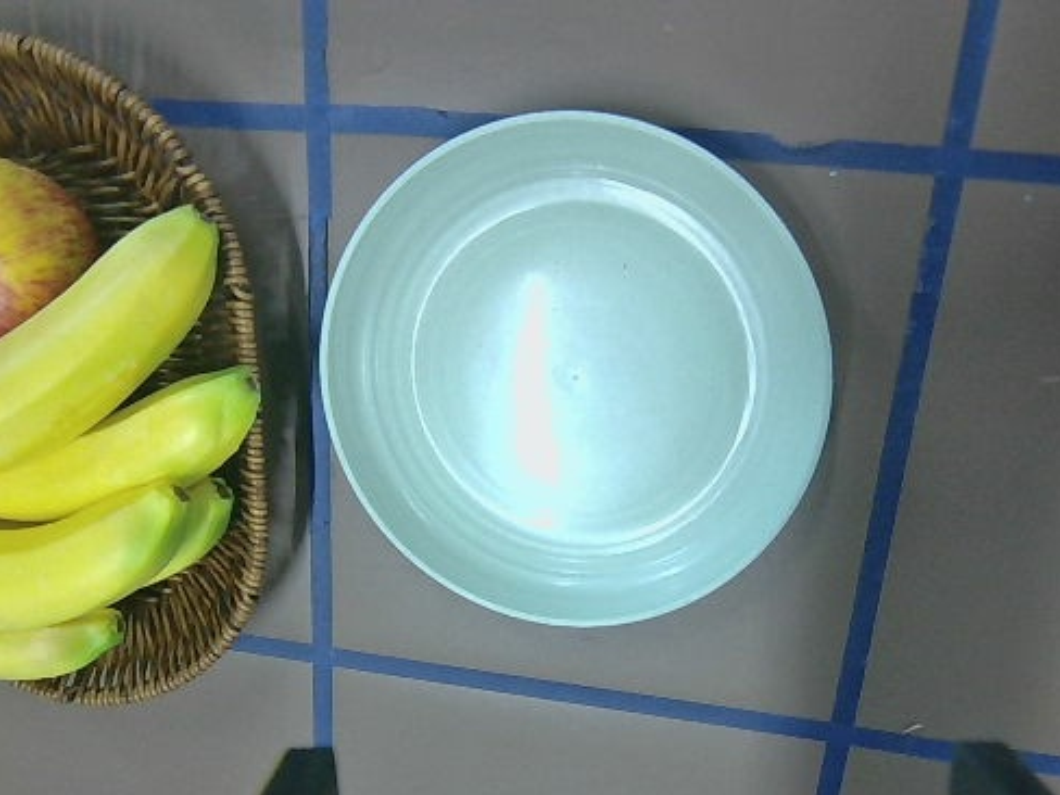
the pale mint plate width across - 19.5 cm
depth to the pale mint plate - 39.8 cm
